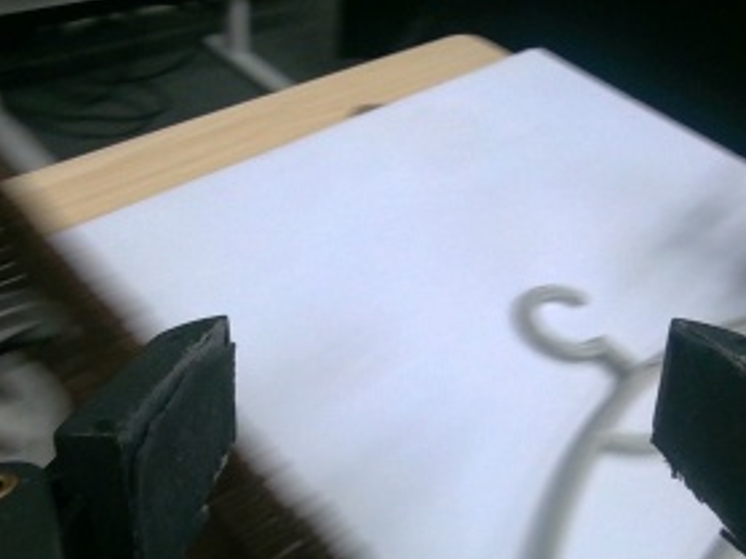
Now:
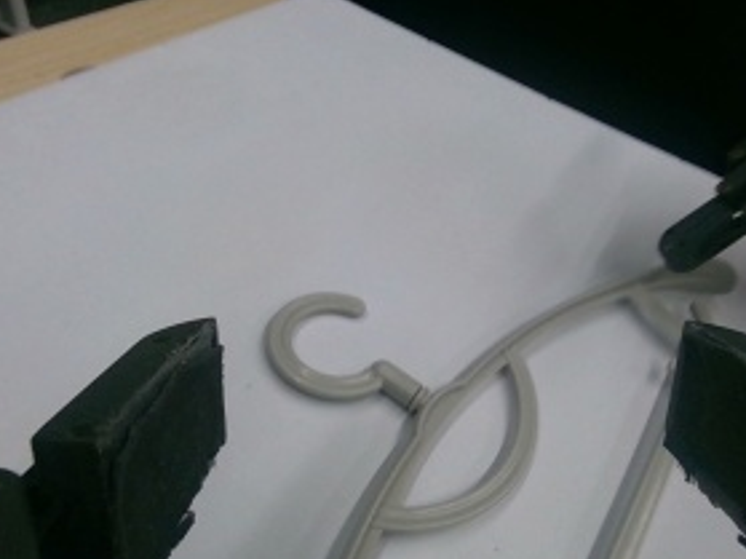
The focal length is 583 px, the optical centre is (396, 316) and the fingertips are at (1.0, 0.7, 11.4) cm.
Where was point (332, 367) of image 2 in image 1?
[567, 336]
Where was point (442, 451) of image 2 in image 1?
[645, 400]
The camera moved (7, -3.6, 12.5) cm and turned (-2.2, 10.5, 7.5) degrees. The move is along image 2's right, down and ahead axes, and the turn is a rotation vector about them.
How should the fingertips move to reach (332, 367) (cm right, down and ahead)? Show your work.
Same point in image 1: (567, 336)
Lens distortion: small
With the camera's turn undone = (567, 336) rotated by (2.2, -10.5, -7.5) degrees = (456, 298)
Disparity in x = 456 - 332 = 124 px
Pixels from centre = 456 - 396 = 60 px
Depth = (focal length × move right - pixels from centre × move ahead) / disparity = (583 × 7 - 60 × 12.5) / 124 = (4081 - 750) / 124 = 3331 / 124 = 26.9 cm
Right of the camera = (x - centre x) × depth / focal length = (332 - 396) × 26.9 / 583 = -3.0 cm
Down from the camera = (y - centre y) × depth / focal length = (367 - 316) × 26.9 / 583 = 2.4 cm
Offset = (right, down, depth) - fingertips = (-3.0, 2.4, 26.9) - (1.0, 0.7, 11.4) = (-4.0, 1.7, 15.5) cm
Would the fingertips close on that exact spot? no
